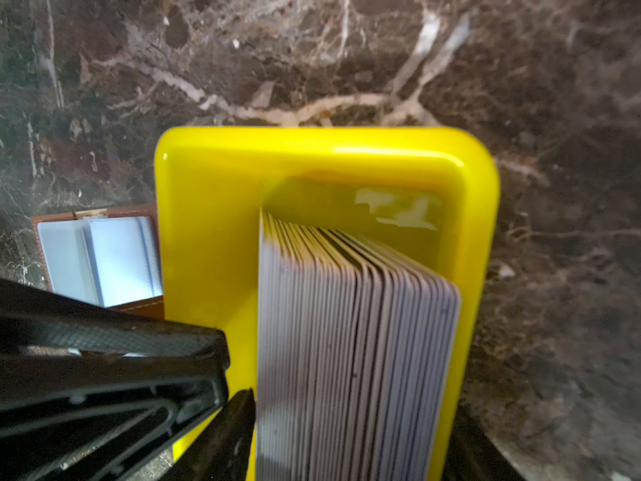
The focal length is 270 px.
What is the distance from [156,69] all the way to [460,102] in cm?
14.7

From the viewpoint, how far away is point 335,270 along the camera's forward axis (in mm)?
60

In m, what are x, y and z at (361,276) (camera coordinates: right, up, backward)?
(0.009, -0.007, -0.057)

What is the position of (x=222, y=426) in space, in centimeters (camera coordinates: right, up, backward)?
(-2.6, -4.7, -7.3)

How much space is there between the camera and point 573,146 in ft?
0.227

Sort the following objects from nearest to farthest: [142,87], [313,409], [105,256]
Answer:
1. [313,409]
2. [142,87]
3. [105,256]

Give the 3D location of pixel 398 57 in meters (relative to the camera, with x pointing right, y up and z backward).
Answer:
(0.026, 0.056, -0.088)

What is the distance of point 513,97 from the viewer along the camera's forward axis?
7.4 centimetres

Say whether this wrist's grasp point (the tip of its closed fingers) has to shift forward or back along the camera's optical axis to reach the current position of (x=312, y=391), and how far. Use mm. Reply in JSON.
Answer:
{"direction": "back", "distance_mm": 27}

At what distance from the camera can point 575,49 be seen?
6.7cm

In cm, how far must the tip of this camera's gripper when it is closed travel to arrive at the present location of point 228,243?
6.8

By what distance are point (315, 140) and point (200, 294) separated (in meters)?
0.071

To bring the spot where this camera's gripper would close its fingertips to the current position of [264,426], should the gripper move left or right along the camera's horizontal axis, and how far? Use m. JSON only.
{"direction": "left", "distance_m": 0.021}

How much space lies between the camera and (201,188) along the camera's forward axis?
9.5 cm

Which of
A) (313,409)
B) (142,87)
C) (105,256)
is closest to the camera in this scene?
(313,409)

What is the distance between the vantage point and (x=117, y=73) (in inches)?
6.36

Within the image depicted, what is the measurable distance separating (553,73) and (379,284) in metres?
0.073

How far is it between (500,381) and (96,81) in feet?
0.816

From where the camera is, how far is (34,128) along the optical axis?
0.723 feet

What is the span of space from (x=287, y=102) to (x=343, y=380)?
0.098m

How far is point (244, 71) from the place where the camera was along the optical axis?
11.9cm

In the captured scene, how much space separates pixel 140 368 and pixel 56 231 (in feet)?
0.624

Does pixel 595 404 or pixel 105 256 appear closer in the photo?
pixel 595 404

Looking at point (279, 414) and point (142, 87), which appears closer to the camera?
point (279, 414)

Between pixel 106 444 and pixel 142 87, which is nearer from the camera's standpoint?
pixel 106 444

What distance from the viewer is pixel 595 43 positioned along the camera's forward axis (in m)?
0.065

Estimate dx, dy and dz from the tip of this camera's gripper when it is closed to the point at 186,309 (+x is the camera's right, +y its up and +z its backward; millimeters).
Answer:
(-53, 30, -7)
